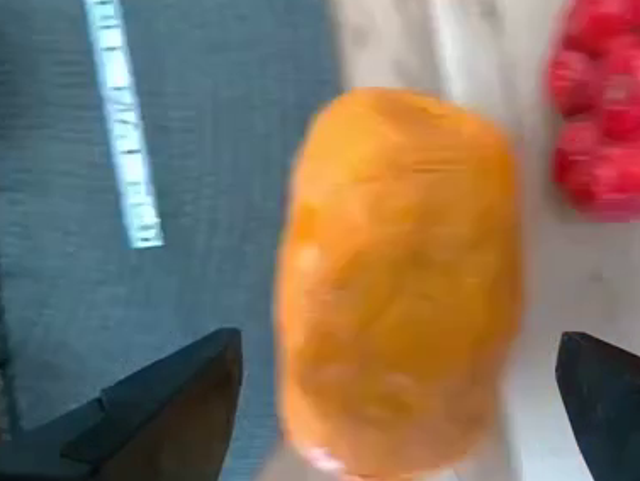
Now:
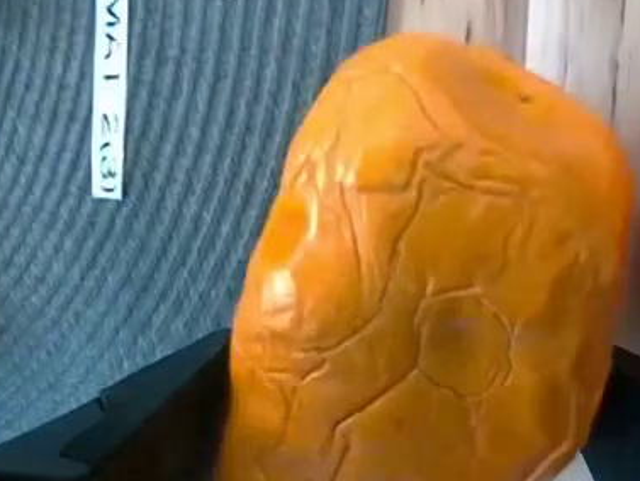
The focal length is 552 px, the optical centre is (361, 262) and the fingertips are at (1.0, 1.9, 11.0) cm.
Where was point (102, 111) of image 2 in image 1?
[128, 179]
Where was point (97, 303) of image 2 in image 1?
[156, 332]
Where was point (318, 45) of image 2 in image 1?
[292, 98]
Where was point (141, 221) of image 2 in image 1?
[179, 258]
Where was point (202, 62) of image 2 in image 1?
[205, 125]
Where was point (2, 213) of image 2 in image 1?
[56, 281]
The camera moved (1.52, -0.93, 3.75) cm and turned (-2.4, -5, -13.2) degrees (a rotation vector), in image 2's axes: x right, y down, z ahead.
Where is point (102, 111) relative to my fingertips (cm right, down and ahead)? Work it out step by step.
Same point in image 1: (128, 179)
Lens distortion: small
With the camera's turn undone = (128, 179) rotated by (2.4, 5, 13.2) degrees = (208, 114)
Parallax in x = 208 - 102 = 106 px
Pixels from centre = 208 - 361 = -153 px
Depth = (focal length * move right - pixels from centre * move ahead) / parallax = (552 * 1.52 - (-153) * 3.75) / 106 = (839.04 - (-573.75)) / 106 = 1412.79 / 106 = 13.3 cm
Right of the camera = (x - centre x) * depth / focal length = (102 - 361) * 13.3 / 552 = -6.2 cm
Down from the camera = (y - centre y) * depth / focal length = (111 - 262) * 13.3 / 552 = -3.6 cm
Offset = (right, down, depth) - fingertips = (-6.2, -3.6, 13.3) - (1.0, 1.9, 11.0) = (-7.2, -5.5, 2.3) cm
Between the fingers? no
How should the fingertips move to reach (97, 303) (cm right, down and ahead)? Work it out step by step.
Same point in image 1: (156, 332)
Lens distortion: small
With the camera's turn undone = (156, 332) rotated by (2.4, 5, 13.2) degrees = (202, 266)
Parallax in x = 202 - 97 = 105 px
Pixels from centre = 202 - 361 = -159 px
Depth = (focal length * move right - pixels from centre * move ahead) / parallax = (552 * 1.52 - (-159) * 3.75) / 105 = (839.04 - (-596.25)) / 105 = 1435.29 / 105 = 13.7 cm
Right of the camera = (x - centre x) * depth / focal length = (97 - 361) * 13.7 / 552 = -6.6 cm
Down from the camera = (y - centre y) * depth / focal length = (303 - 262) * 13.7 / 552 = 1.0 cm
Offset = (right, down, depth) - fingertips = (-6.6, 1.0, 13.7) - (1.0, 1.9, 11.0) = (-7.6, -0.9, 2.7) cm
Between the fingers? no
